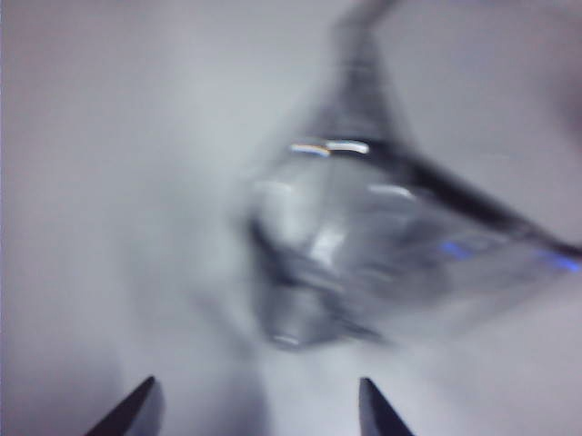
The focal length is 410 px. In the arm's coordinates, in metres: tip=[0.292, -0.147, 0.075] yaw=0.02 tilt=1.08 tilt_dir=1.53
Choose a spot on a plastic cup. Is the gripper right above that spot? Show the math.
Plastic cup: pixel (364, 245)
Going straight down, the gripper lands at: (250, 417)
Offset right in the picture ≈ 0.043 m
Offset up in the picture ≈ 0.068 m
Picture right, in the arm's axes = (cos(yaw), sin(yaw)) = (cos(0.02), sin(0.02)) = (1.000, 0.020)
Picture up, in the arm's axes = (-sin(yaw), cos(yaw)) = (-0.020, 1.000)
Move = offset right * picture right + offset up * picture up = 0.043 * (1.000, 0.020) + 0.068 * (-0.020, 1.000) = (0.042, 0.069) m
Goal = tip + move = (0.292, -0.147) + (0.042, 0.069) = (0.334, -0.078) m
Length of the move = sqrt(0.042^2 + 0.069^2) = 0.081 m
Lined up (within 0.02 m)? 0.081 >= 0.02, so no
